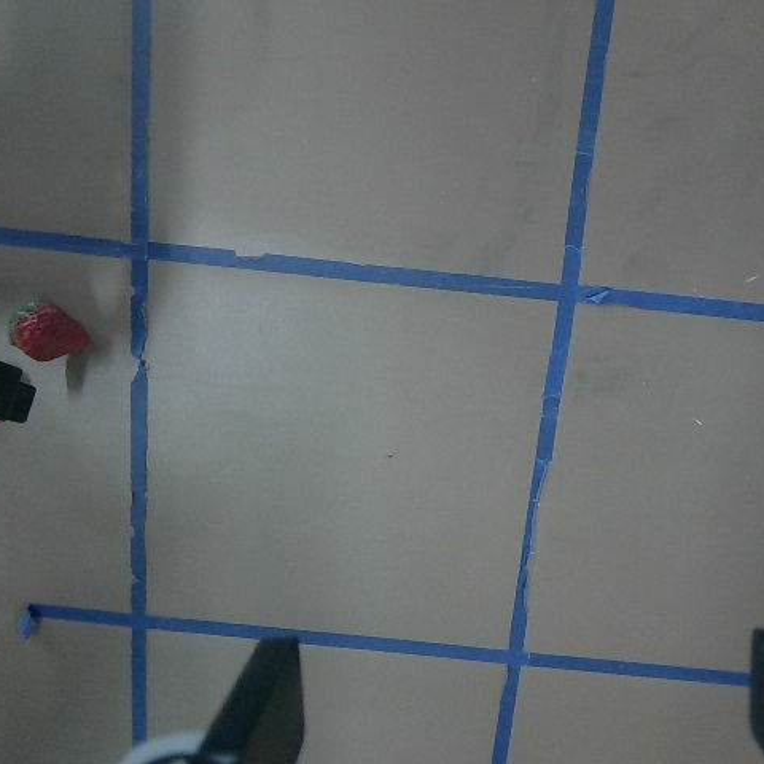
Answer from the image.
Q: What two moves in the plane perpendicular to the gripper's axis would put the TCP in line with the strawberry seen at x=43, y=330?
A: Shift 24.3 cm left and 6.2 cm up.
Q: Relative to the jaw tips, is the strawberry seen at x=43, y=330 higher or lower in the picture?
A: The strawberry seen at x=43, y=330 is higher in the picture.
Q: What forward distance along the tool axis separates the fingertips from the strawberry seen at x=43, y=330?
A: Looks like 24.4 cm.
